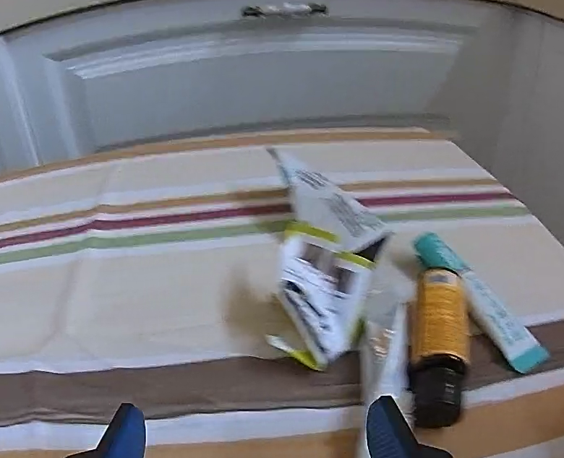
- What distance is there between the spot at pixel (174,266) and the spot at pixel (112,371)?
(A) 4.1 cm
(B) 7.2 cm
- B
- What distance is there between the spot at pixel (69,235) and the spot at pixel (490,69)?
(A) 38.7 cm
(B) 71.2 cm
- B
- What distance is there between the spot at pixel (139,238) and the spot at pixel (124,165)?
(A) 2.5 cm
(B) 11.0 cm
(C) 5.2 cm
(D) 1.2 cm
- B
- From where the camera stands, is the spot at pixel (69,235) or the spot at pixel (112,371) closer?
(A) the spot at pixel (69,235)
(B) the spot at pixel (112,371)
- B
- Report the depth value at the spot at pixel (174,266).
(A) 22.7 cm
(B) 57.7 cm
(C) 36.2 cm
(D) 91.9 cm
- A
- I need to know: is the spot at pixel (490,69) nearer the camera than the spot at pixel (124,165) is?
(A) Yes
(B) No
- B
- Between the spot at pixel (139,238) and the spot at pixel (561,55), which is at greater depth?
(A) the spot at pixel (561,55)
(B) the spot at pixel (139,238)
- A
